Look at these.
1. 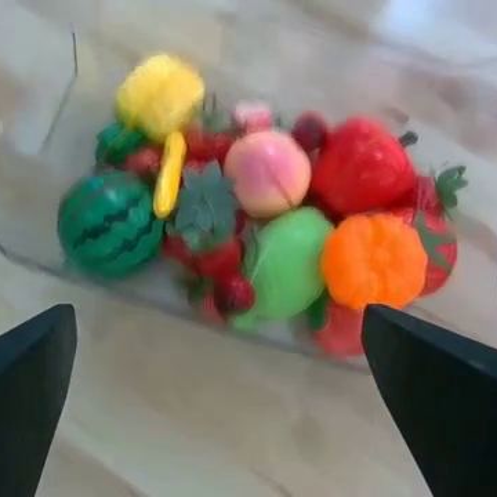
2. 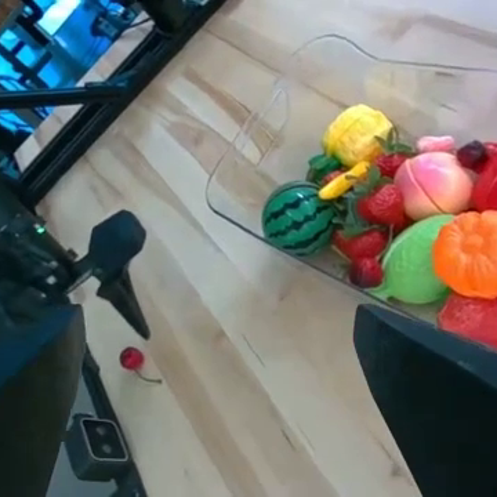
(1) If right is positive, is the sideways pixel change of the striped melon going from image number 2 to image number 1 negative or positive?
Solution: negative
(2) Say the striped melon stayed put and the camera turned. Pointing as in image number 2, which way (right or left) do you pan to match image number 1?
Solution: right
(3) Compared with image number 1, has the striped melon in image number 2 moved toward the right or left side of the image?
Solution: right
